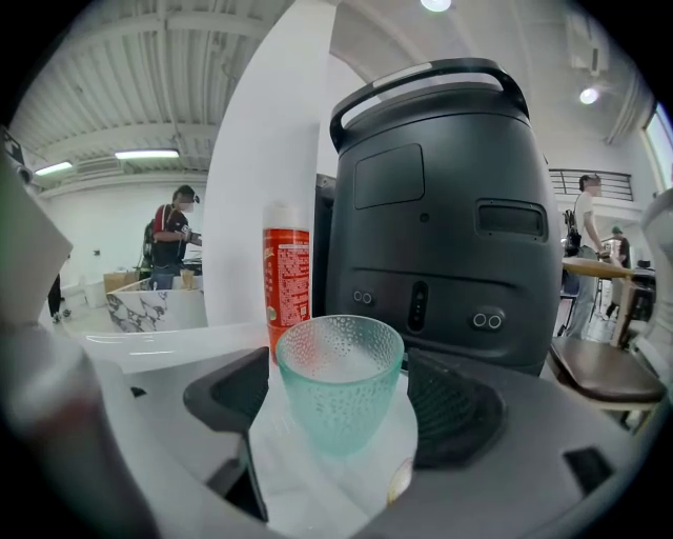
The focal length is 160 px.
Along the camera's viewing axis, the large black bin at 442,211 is 23.3 cm out.
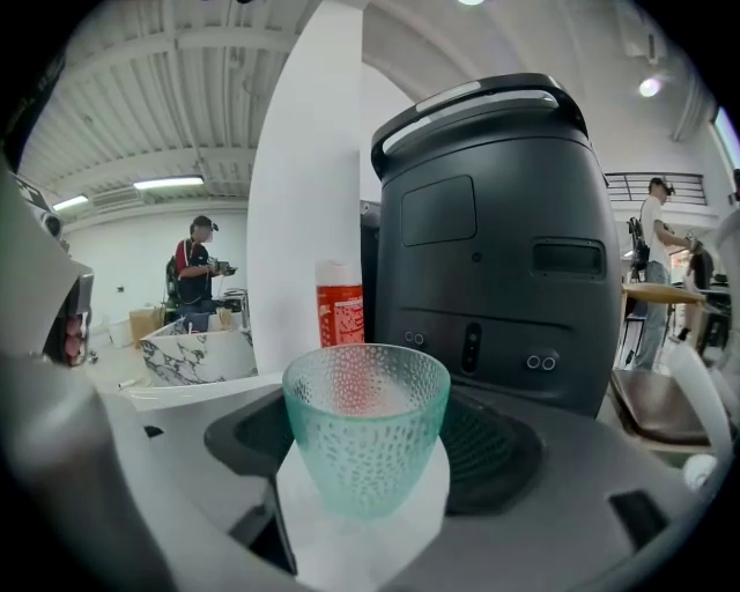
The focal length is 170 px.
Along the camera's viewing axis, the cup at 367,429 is 5.2 cm out.
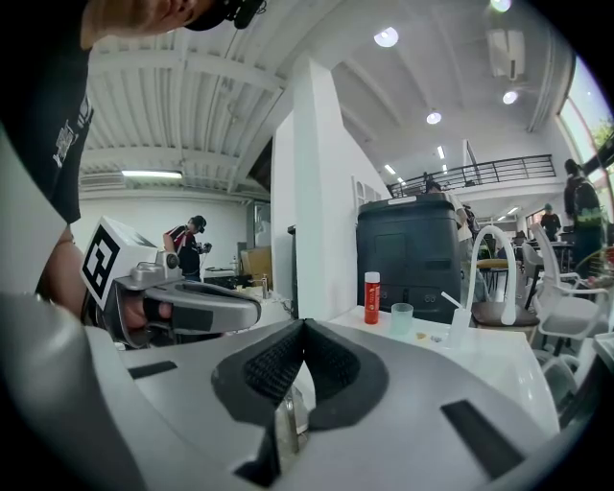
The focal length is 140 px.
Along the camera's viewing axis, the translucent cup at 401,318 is 42.3 cm out.
